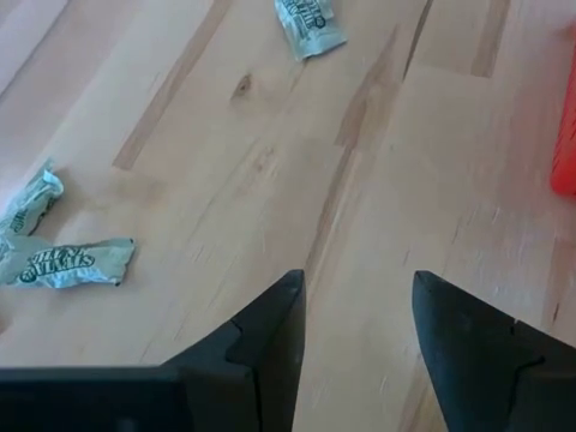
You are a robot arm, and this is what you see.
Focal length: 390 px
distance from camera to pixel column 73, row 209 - 20 cm.
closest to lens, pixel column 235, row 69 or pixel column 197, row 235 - Pixel column 197, row 235.
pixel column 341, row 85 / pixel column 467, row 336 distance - 17 cm.
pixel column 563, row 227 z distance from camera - 16 cm.
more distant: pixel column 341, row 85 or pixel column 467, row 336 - Pixel column 341, row 85.
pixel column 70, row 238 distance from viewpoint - 20 cm.
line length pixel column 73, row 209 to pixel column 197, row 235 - 7 cm.
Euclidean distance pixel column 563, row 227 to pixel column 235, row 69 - 19 cm.
